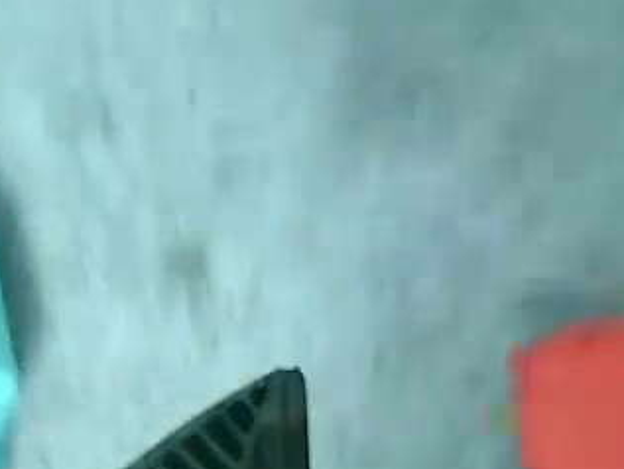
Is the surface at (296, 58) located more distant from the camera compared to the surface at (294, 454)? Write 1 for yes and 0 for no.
1
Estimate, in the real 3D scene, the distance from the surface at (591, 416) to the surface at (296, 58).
90 millimeters
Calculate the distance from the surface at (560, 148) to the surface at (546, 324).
36 millimeters
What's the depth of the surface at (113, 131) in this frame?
173 millimeters
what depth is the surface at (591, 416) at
175 millimeters
